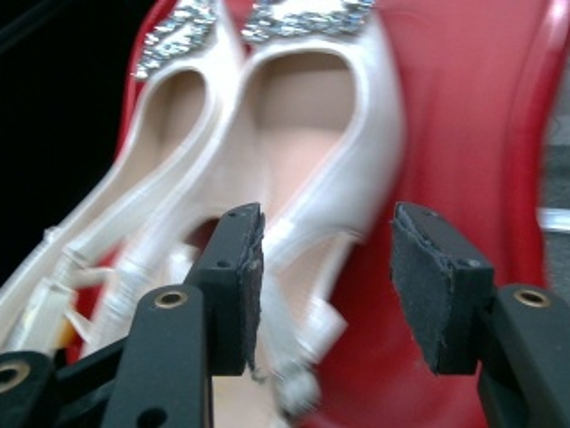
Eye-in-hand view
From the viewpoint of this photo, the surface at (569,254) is 117.8 cm away.
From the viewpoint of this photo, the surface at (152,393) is 5.2 cm away.
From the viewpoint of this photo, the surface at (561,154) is 141.9 cm away.
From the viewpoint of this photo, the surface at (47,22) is 113.3 cm away.
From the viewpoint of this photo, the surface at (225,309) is 7.5 cm away.
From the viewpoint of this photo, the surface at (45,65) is 115.5 cm away.
